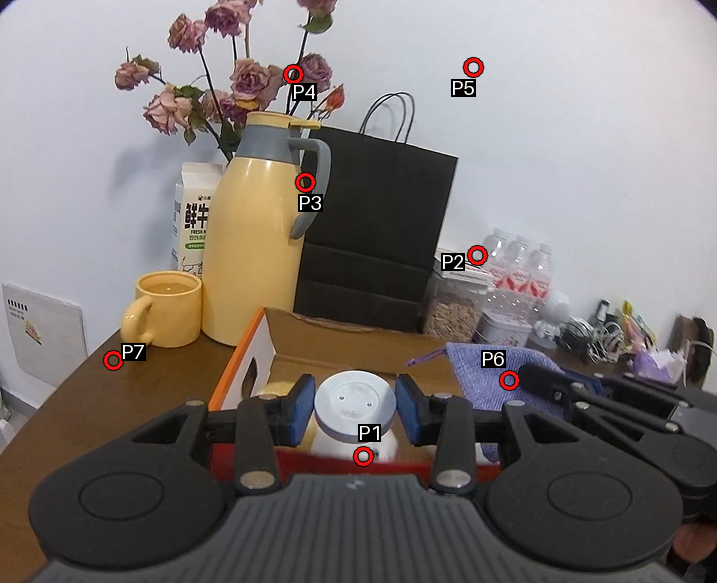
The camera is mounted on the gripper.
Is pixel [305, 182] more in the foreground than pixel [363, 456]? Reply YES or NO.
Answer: NO.
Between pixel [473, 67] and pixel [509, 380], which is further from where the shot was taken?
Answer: Looks like pixel [473, 67].
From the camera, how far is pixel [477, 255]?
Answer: Its depth is about 682 mm.
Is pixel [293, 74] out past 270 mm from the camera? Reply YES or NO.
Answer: YES.
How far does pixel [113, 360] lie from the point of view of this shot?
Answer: Depth: 328 mm.
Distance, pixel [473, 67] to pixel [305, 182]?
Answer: I'd say 438 mm.
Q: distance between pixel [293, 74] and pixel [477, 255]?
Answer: It comes to 507 mm.
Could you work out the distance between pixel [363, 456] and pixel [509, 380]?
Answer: It comes to 110 mm.
